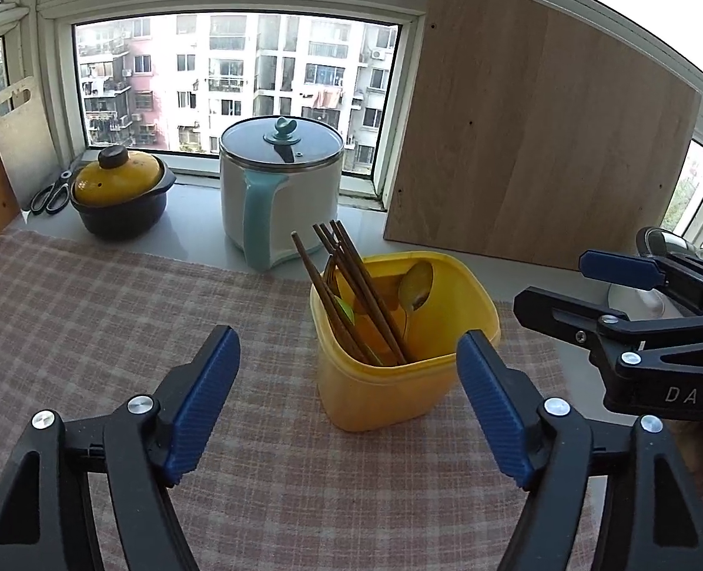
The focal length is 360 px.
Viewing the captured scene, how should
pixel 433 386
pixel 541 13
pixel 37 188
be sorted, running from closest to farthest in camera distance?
pixel 433 386, pixel 541 13, pixel 37 188

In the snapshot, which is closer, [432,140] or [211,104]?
[432,140]

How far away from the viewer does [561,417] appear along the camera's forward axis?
73mm

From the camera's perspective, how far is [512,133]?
45.5 centimetres

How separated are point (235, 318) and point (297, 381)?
0.11 m

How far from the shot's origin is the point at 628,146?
0.44 metres

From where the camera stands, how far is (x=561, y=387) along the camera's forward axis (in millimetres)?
401

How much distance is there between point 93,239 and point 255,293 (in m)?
0.29

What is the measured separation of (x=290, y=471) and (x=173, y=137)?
623 millimetres

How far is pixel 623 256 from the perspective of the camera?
178mm

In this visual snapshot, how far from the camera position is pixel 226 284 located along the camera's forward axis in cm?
45.1

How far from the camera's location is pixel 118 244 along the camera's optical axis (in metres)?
0.47

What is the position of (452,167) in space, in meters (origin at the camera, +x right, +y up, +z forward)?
(0.149, 0.169, 0.494)

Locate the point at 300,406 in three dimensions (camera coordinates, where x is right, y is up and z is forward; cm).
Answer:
(-5.1, -12.5, 35.3)

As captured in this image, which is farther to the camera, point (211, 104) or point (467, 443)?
point (211, 104)

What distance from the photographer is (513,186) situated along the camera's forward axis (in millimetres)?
504

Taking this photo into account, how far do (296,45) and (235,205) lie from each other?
29.2cm

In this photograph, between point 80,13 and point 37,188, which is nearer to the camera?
point 80,13

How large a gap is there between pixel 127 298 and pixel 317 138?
331 millimetres

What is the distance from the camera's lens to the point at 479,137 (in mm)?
464

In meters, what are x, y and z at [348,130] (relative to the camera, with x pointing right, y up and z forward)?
(-0.004, 0.270, 0.595)

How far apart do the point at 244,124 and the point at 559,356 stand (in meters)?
0.55

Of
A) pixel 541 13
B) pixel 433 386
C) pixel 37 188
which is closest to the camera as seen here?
pixel 433 386
